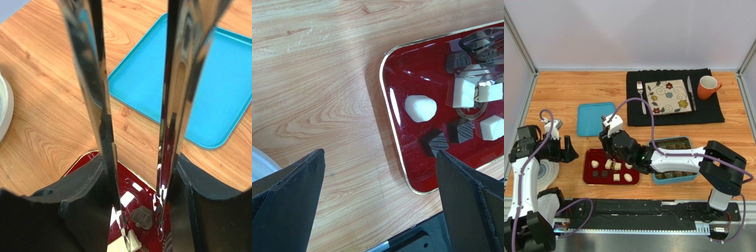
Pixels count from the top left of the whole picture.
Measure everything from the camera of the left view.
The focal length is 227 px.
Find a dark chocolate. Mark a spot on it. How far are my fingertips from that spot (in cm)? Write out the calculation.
Where the fingertips would meet: pixel (139, 151), depth ≈ 14.9 cm
Dark chocolate: pixel (142, 216), depth ≈ 24.4 cm
Forward = object depth - fingertip depth = 24.4 - 14.9 = 9.5 cm
Right of the fingertips ≈ 0.4 cm
Down from the fingertips ≈ 8.2 cm
Straight-line distance = sqrt(forward^2 + right^2 + down^2) = sqrt(9.5^2 + 0.4^2 + 8.2^2) = 12.6 cm
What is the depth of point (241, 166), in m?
0.270
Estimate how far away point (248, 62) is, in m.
0.324
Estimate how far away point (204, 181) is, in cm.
8.4
